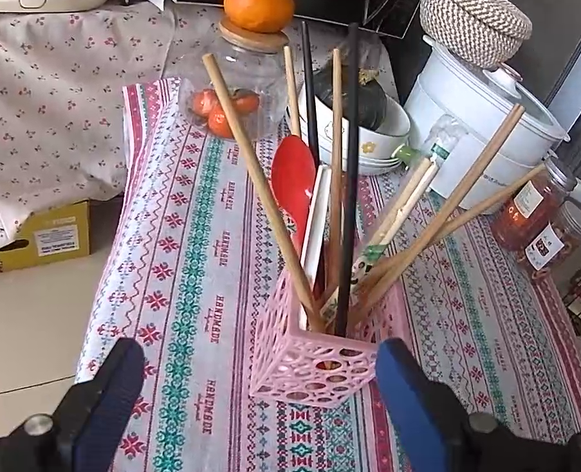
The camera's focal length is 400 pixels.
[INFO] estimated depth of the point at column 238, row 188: 40.5 cm
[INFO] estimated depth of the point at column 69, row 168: 55.1 cm
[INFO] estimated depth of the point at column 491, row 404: 32.8 cm
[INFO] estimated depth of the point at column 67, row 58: 43.0 cm
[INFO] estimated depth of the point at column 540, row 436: 31.7 cm
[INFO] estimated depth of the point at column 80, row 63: 44.5 cm
